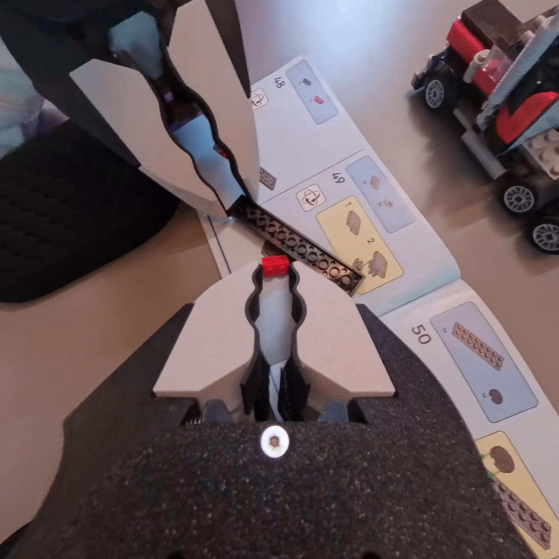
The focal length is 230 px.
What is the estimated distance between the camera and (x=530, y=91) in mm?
97

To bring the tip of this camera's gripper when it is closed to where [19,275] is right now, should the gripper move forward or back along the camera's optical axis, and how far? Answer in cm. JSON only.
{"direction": "forward", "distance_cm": 2.3}

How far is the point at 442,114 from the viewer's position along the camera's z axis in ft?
0.497

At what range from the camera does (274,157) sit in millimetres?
169

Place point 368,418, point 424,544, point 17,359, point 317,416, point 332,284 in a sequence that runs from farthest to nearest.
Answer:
point 17,359 → point 317,416 → point 332,284 → point 368,418 → point 424,544

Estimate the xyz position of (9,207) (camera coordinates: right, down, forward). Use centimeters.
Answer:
(-20.8, -5.6, 18.1)

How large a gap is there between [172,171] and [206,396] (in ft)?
0.388

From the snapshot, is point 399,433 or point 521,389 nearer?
point 399,433

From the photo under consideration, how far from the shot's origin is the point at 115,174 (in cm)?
17.0

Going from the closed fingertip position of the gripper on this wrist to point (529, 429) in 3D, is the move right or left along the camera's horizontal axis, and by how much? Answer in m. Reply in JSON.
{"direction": "right", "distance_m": 0.121}

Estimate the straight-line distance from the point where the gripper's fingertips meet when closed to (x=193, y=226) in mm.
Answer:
73

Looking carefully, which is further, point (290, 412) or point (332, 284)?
point (290, 412)

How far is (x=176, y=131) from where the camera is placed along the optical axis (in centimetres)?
19.0

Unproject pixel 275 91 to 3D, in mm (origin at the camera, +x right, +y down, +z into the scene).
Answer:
(-3, -144, 180)

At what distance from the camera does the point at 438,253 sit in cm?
13.5

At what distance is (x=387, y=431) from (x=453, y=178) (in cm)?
15.3

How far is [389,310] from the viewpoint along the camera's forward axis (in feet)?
0.439

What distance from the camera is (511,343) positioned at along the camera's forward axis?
12.0cm

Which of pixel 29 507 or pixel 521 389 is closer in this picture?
pixel 521 389

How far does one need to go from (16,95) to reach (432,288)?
1.036ft

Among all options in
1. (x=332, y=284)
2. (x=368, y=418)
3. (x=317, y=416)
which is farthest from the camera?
(x=317, y=416)

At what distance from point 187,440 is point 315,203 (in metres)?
0.143

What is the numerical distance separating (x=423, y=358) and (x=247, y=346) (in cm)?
10.2

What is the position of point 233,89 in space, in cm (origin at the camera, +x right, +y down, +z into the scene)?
(-2.4, -9.9, 12.2)

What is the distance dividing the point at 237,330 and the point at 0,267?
20.9cm

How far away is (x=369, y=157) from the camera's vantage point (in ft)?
0.509

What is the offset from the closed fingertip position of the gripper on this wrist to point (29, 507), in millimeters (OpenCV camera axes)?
(-160, 156, 7)
